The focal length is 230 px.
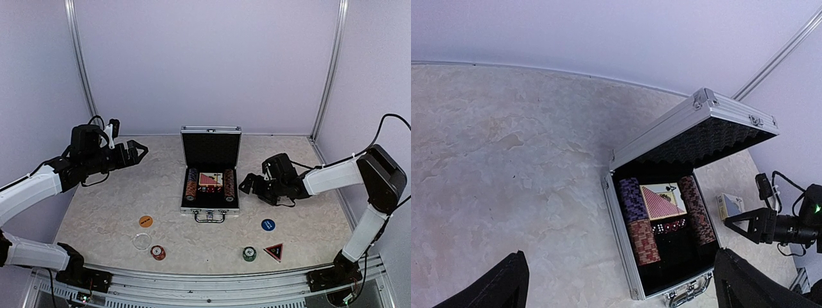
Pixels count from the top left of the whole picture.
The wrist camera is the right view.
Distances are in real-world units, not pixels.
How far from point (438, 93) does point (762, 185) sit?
0.666 meters

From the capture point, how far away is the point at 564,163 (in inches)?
14.65

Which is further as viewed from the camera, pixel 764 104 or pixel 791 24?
pixel 764 104

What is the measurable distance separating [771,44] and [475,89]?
2.875 feet

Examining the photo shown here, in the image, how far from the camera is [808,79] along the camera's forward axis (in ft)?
1.912

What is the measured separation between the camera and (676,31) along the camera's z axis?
19.70 inches

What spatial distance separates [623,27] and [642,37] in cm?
6.0

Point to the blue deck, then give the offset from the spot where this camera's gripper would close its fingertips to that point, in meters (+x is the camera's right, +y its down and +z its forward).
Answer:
(730, 204), offset (0.273, 0.072, 0.404)

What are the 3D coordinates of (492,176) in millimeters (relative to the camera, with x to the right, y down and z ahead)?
(-184, 33, 299)

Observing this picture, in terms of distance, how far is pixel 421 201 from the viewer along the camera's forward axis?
22.5 centimetres

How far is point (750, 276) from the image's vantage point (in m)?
0.064

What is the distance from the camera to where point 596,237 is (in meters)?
0.328

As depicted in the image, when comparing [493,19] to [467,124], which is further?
[493,19]

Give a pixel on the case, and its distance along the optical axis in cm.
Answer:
(623, 231), 32.5 cm

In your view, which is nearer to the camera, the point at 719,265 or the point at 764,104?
the point at 719,265

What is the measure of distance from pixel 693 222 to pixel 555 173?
0.862 ft

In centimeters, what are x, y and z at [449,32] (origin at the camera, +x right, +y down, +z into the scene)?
(-33.2, -24.2, 31.8)

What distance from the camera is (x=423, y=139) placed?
26.4 centimetres

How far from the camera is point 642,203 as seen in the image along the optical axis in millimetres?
349
